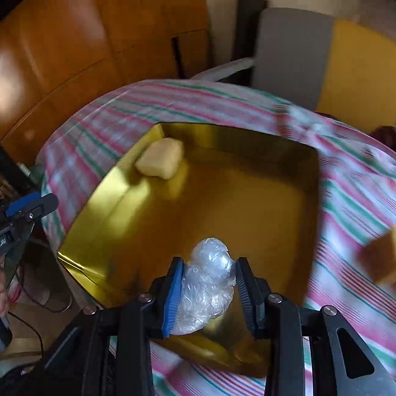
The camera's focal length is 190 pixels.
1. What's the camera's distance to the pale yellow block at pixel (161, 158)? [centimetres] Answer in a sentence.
The pale yellow block at pixel (161, 158) sits 27.7 cm from the camera.
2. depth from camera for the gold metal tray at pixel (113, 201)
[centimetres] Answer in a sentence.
The distance between the lens and the gold metal tray at pixel (113, 201) is 26.5 cm.
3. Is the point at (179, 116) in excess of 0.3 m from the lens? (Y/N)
Y
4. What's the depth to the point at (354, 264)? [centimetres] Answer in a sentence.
The estimated depth of the point at (354, 264) from the camera is 16.8 cm.
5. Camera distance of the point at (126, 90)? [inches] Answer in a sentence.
From the lens, the point at (126, 90) is about 25.4 in away.
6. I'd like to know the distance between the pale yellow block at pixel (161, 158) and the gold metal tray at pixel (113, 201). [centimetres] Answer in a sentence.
A string stretched from the pale yellow block at pixel (161, 158) to the gold metal tray at pixel (113, 201) would measure 9.9 cm.
